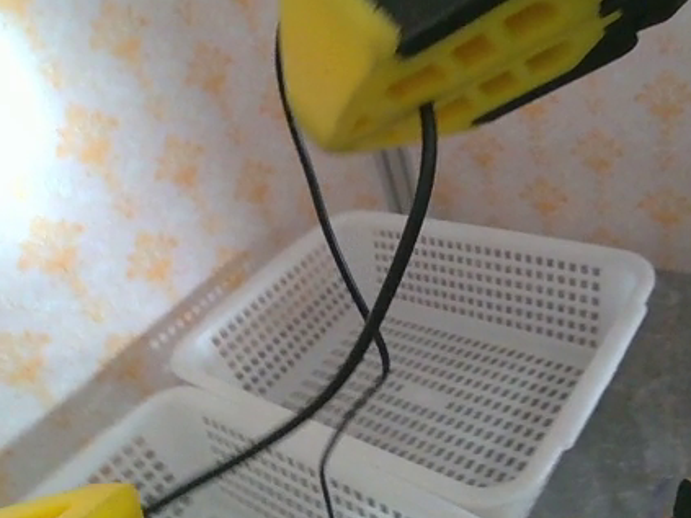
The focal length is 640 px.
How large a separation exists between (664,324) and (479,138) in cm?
31.1

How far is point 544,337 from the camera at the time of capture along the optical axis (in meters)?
0.580

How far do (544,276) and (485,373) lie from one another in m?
0.103

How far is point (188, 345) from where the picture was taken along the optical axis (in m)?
0.576

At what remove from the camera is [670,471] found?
45.2 cm

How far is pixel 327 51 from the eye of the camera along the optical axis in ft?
0.393

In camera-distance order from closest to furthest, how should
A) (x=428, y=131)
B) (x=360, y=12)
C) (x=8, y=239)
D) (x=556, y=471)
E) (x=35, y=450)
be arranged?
(x=360, y=12)
(x=428, y=131)
(x=556, y=471)
(x=8, y=239)
(x=35, y=450)

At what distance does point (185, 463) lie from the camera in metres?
0.531

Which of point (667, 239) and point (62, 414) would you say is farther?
point (667, 239)

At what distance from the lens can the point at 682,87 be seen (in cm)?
59.2

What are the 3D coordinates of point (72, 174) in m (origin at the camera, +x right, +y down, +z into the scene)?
(-0.224, -0.070, 0.547)

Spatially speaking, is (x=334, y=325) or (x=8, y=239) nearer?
(x=8, y=239)

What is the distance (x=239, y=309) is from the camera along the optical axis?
614mm

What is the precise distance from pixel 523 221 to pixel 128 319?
0.475m

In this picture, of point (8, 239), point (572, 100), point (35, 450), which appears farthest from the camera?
point (572, 100)

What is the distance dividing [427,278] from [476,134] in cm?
21.7

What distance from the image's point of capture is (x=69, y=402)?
571mm

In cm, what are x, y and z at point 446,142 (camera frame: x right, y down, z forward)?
(12.7, -14.5, 80.0)

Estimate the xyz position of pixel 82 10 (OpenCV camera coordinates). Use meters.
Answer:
(-0.210, -0.199, 0.536)

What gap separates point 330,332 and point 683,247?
399 millimetres

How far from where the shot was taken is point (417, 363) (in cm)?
61.6

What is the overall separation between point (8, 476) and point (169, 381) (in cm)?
15.8

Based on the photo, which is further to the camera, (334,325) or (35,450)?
(334,325)
